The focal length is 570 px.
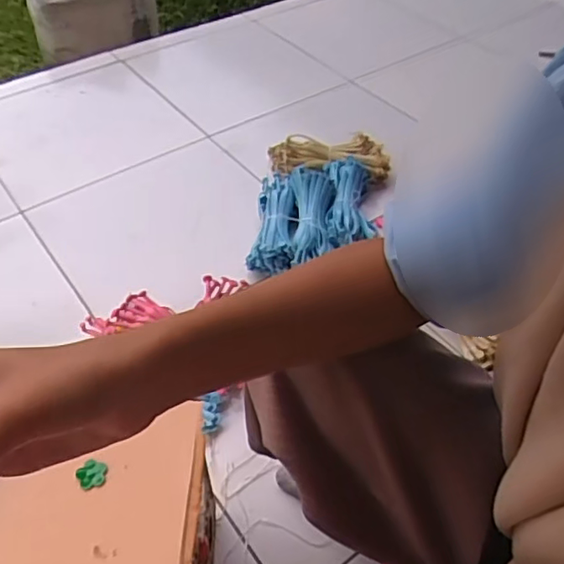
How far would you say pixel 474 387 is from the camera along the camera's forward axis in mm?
417

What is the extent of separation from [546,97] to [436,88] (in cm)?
33.0

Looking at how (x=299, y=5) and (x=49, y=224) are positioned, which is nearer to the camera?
(x=49, y=224)

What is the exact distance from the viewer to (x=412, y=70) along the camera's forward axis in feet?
4.263

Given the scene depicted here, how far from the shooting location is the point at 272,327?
306 mm

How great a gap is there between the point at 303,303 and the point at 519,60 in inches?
52.97

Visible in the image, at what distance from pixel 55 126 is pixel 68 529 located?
967mm

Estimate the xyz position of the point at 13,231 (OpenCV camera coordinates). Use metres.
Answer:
(-0.472, -0.089, 1.010)

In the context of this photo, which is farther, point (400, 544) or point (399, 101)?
point (399, 101)

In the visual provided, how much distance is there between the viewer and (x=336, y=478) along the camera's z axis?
16.57 inches

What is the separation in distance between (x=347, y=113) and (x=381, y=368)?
96.1 centimetres

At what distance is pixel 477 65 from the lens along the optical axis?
1376 millimetres

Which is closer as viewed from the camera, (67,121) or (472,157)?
(67,121)

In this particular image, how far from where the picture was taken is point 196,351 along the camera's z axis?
0.278 m

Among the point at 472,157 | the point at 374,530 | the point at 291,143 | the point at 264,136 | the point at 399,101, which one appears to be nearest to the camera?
the point at 374,530

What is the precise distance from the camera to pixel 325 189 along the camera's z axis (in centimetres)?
93.9

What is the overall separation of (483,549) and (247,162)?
0.873 m

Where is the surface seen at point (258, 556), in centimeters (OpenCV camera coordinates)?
(-2.6, 30.8, 64.2)

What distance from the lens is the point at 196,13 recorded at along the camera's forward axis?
1927 mm

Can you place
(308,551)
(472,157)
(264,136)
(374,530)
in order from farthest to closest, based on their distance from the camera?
(472,157) > (264,136) > (308,551) > (374,530)

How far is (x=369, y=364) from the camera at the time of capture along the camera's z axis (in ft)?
1.327

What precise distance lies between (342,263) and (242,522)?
43.5cm

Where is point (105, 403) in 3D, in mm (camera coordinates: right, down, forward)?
(-76, 52, 246)
